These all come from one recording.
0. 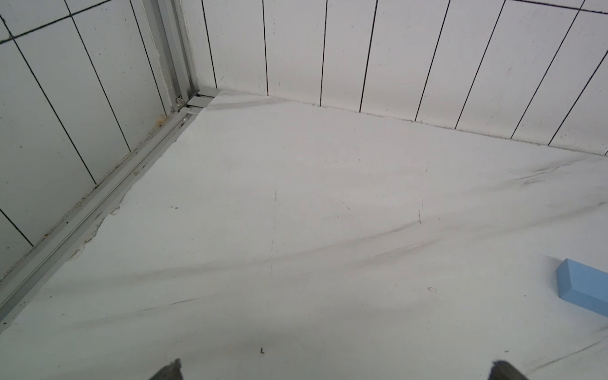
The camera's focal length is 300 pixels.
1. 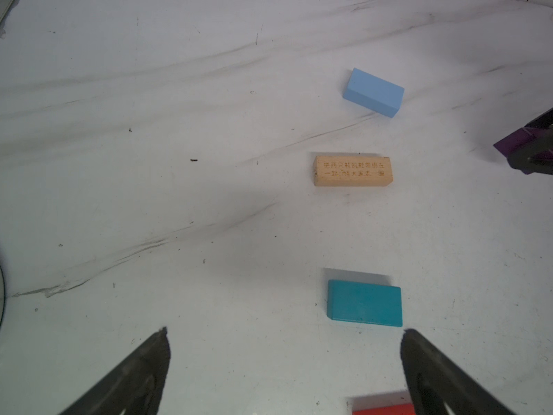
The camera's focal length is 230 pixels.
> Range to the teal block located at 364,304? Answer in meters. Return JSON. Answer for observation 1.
{"result_m": 0.191}
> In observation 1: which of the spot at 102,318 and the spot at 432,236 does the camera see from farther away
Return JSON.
{"result": "spot at 432,236"}
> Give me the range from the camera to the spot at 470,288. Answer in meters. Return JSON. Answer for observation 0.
{"result_m": 0.218}
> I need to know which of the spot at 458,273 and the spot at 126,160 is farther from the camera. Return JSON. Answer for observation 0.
{"result": "spot at 126,160"}
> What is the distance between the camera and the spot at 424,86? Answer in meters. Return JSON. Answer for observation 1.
{"result_m": 0.274}
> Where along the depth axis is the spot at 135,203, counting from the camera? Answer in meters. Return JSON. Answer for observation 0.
{"result_m": 0.272}
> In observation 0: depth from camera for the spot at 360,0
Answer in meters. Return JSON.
{"result_m": 0.345}
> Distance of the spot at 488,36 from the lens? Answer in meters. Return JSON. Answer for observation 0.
{"result_m": 0.336}
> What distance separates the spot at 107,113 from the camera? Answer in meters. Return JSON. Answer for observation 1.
{"result_m": 0.219}
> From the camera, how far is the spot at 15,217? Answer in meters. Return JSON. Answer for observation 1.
{"result_m": 0.188}
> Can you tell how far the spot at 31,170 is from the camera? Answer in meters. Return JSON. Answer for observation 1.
{"result_m": 0.198}
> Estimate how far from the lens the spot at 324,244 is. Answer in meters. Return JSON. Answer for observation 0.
{"result_m": 0.242}
